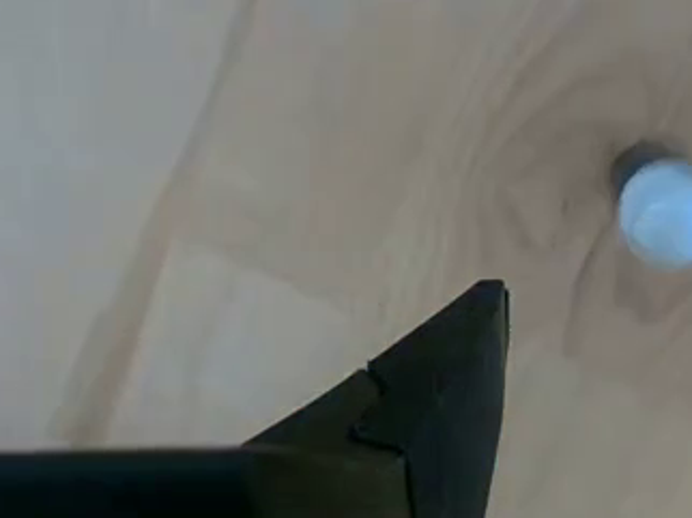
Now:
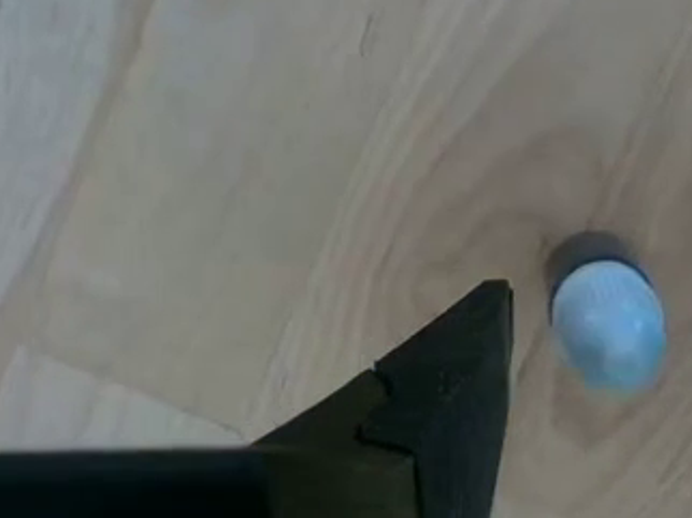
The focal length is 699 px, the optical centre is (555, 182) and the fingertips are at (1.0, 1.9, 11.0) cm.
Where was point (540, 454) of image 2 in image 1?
[603, 330]
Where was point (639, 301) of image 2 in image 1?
out of view
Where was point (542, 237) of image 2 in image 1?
[608, 146]
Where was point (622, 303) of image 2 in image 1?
[680, 196]
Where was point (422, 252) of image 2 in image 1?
[502, 160]
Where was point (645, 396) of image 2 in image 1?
out of view
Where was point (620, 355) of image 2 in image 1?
[675, 244]
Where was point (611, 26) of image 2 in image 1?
out of view
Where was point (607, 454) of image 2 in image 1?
[662, 325]
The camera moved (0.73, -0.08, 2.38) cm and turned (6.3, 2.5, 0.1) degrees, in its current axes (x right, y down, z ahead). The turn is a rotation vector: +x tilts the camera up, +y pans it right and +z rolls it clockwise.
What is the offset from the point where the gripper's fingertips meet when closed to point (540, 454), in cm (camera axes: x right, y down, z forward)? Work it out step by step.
Same point in image 1: (603, 330)
Lens distortion: small
Without the rotation = (603, 330) rotated by (-6.3, -2.5, -0.1) degrees = (574, 412)
Disparity in y = 412 − 454 = -42 px
Pixels from centre = 412 − 182 = 230 px
Depth = (focal length × move down − pixels from centre × move ahead) ÷ disparity = (699 × (-0.08) − 230 × 2.38) ÷ (-42) = (-55.92 − 547.4) ÷ (-42) = -603.32 ÷ (-42) = 14.4 cm
Right of the camera = (x − centre x) × depth ÷ focal length = (540 − 555) × 14.4 ÷ 699 = -0.3 cm
Down from the camera = (y − centre y) × depth ÷ focal length = (454 − 182) × 14.4 ÷ 699 = 5.6 cm
Offset = (right, down, depth) − fingertips = (-0.3, 5.6, 14.4) − (1.0, 1.9, 11.0) = (-1.3, 3.7, 3.4) cm
Between the fingers? no
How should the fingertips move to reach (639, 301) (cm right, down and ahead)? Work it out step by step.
Same point in image 1: out of view, so can't triangulate
Estimated depth ≈ 11.5 cm
Right of the camera = (x − centre x) × depth ÷ focal length = (639 − 555) × 11.5 ÷ 699 = 1.4 cm
Down from the camera = (y − centre y) × depth ÷ focal length = (301 − 182) × 11.5 ÷ 699 = 2.0 cm
Offset = (right, down, depth) − fingertips = (1.4, 2.0, 11.5) − (1.0, 1.9, 11.0) = (0.4, 0.1, 0.5) cm
Between the fingers? yes
